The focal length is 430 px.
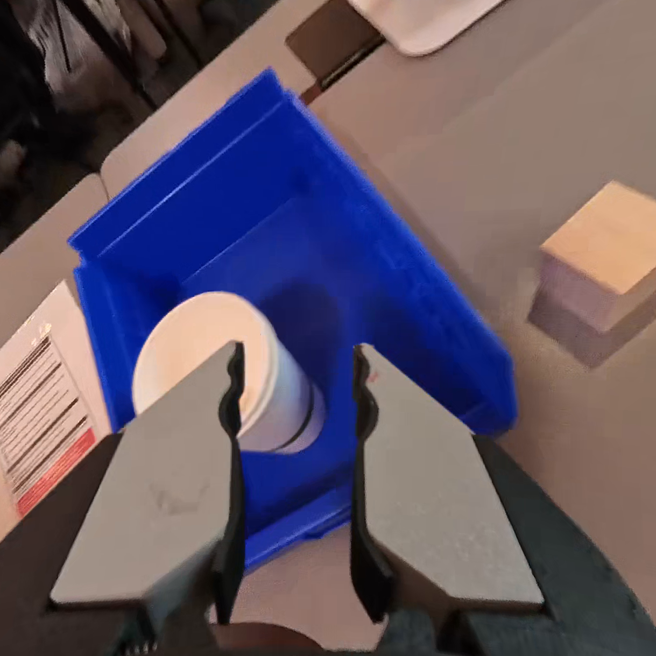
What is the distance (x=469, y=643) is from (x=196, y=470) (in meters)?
0.054

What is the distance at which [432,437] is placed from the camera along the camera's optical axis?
0.304ft

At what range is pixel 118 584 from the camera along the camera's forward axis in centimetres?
5.8

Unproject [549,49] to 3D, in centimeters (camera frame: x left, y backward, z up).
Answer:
(-17.1, -38.7, 21.0)

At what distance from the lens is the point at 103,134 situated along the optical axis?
213.0 centimetres

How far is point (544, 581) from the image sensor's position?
0.205 feet

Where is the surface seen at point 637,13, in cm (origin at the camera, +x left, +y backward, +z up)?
(-22.4, -37.0, 22.2)

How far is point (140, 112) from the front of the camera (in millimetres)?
2078

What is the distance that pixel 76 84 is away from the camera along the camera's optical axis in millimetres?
2458

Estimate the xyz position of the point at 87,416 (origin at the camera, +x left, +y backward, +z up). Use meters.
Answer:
(0.244, -0.414, -0.094)

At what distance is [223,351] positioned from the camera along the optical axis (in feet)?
0.399

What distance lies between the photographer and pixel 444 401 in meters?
0.293

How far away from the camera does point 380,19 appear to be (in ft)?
1.553
